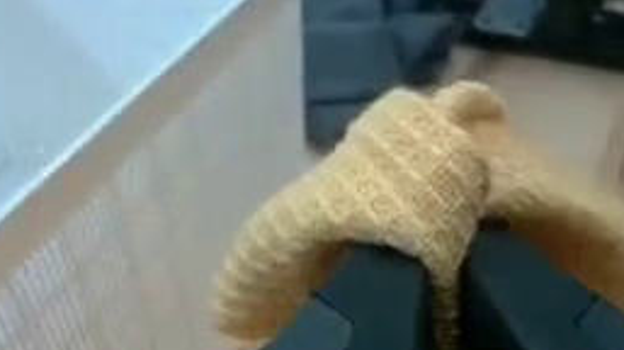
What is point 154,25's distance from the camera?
0.49 metres

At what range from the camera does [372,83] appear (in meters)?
0.62

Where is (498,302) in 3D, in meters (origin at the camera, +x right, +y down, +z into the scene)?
(0.018, 0.012, 0.074)

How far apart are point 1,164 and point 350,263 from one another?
56.0cm

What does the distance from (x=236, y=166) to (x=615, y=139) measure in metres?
0.34

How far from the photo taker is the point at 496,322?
74 millimetres

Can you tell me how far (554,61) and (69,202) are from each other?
1.685 ft

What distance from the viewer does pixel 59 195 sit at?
0.912ft

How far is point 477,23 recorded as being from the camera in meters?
0.71

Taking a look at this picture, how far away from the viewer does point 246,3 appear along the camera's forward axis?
0.36 metres

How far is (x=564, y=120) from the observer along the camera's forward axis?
2.045 ft

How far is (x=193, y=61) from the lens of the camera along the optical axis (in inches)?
12.97

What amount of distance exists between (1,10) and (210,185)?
0.26 metres

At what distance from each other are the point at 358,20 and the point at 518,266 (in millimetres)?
610

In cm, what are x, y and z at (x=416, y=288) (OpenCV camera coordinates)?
(1.0, 1.1, 7.8)

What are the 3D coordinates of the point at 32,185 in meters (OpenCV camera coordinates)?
(-0.091, 0.003, 0.266)

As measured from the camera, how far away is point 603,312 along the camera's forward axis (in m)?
0.07
